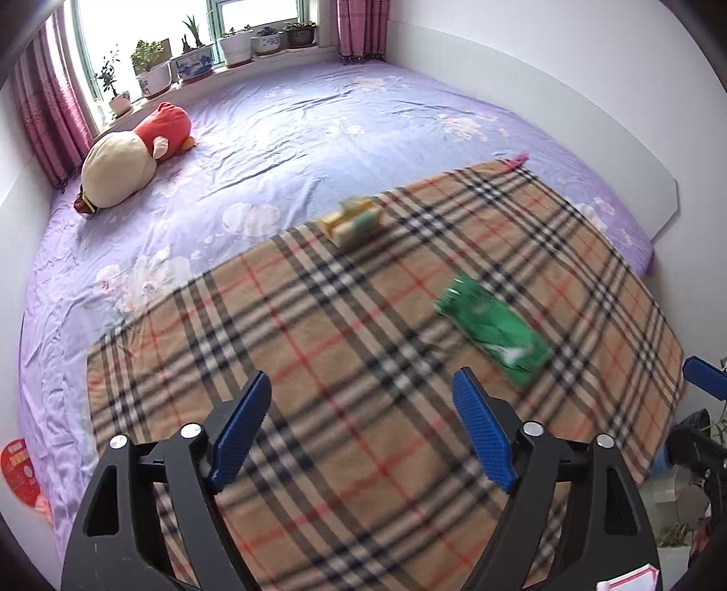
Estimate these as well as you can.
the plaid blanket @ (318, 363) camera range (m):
0.174
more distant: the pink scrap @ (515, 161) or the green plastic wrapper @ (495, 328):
pink scrap
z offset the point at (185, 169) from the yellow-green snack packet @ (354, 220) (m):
0.509
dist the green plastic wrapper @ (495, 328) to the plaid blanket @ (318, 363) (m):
0.122
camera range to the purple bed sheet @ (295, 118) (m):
0.879
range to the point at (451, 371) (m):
0.171
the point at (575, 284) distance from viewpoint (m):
0.206
